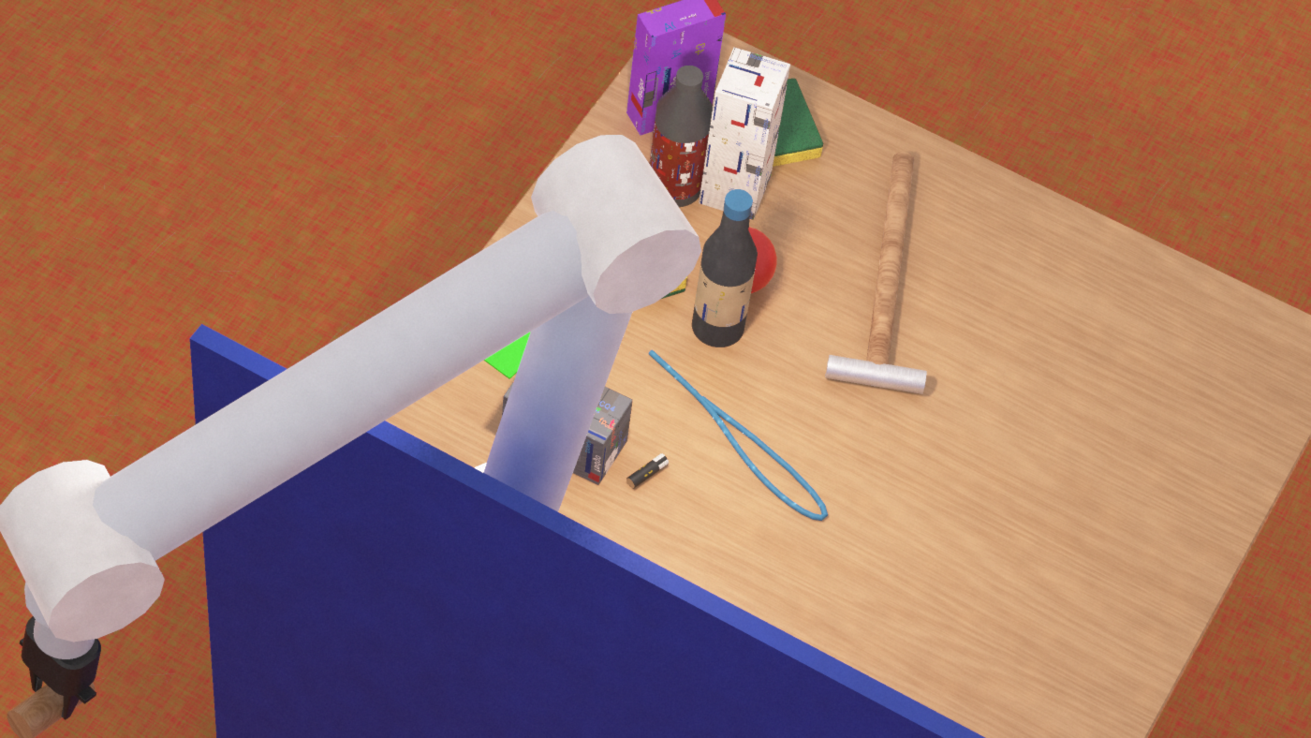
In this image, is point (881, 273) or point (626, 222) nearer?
point (626, 222)

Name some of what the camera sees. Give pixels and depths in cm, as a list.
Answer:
- hammer (885, 298): 362.2 cm
- bottle (682, 136): 359.9 cm

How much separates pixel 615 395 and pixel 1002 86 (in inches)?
59.14

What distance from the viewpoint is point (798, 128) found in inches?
147.81

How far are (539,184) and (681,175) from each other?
79.8 centimetres

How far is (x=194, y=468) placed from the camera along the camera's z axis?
282.0 cm

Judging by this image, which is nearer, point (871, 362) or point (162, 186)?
point (871, 362)

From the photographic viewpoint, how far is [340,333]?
4413mm

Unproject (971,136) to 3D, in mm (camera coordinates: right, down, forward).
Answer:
(465, -342, 4707)

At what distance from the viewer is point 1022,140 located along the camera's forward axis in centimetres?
471.0

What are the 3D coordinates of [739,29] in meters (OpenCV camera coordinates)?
(0.125, -0.508, 4.790)

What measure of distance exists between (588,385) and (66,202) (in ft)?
5.615

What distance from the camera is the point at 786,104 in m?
3.774

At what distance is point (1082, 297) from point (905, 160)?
0.863ft

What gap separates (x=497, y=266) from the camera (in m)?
2.840

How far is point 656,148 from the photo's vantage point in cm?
364.1

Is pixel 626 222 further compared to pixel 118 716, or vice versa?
pixel 118 716

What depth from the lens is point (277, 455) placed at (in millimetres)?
2828
